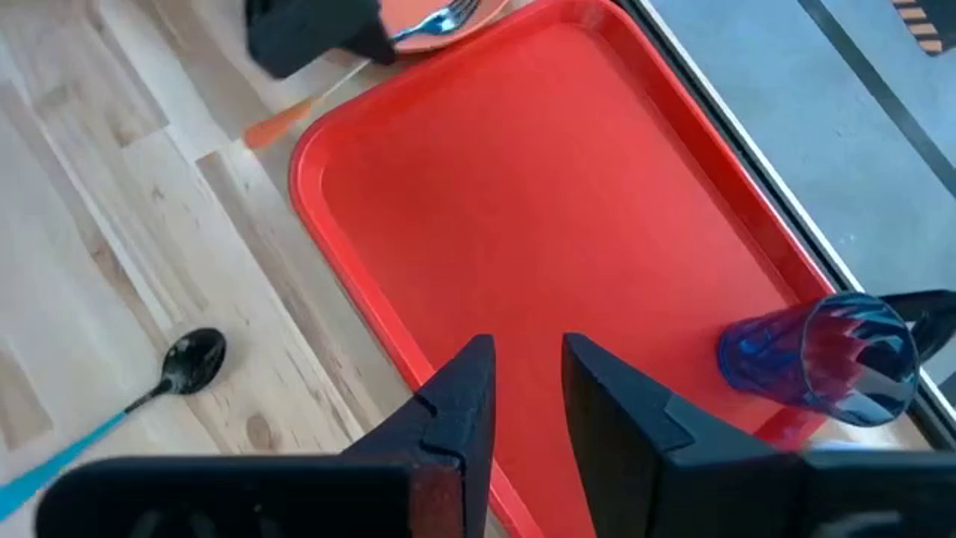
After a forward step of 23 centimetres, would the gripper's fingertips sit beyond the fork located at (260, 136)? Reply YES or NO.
NO

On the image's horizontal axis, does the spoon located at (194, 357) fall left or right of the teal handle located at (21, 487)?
right

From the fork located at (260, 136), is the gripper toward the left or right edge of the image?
right

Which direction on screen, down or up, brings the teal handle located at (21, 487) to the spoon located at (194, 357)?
up

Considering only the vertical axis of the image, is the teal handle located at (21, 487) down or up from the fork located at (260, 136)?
down

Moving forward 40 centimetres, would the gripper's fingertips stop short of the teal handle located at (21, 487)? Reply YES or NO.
NO

